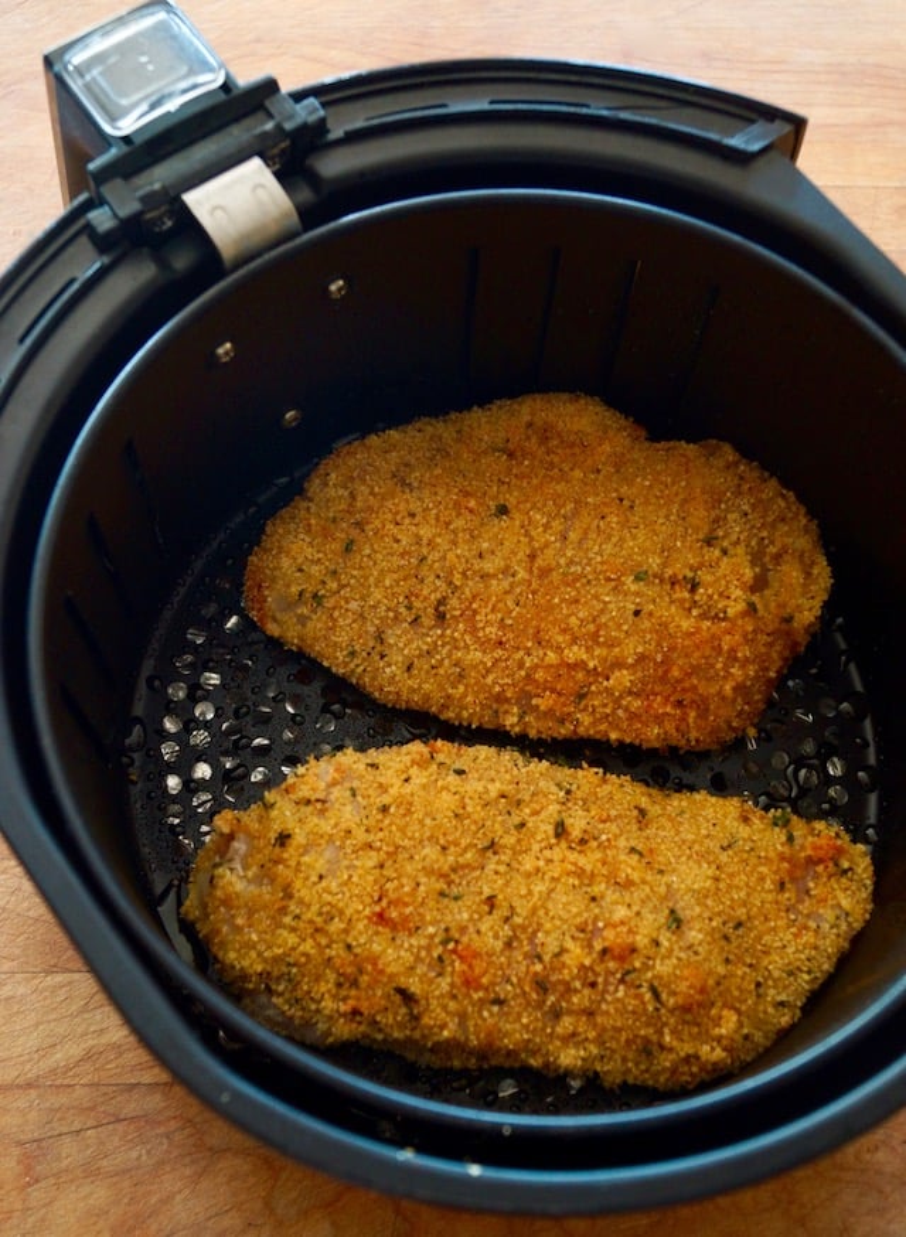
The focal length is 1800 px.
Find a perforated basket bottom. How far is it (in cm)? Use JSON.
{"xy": [305, 714], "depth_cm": 48.6}
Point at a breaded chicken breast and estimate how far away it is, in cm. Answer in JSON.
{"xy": [524, 916], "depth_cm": 43.2}
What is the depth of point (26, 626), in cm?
40.2
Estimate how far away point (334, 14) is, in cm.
53.7
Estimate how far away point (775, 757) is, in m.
0.484
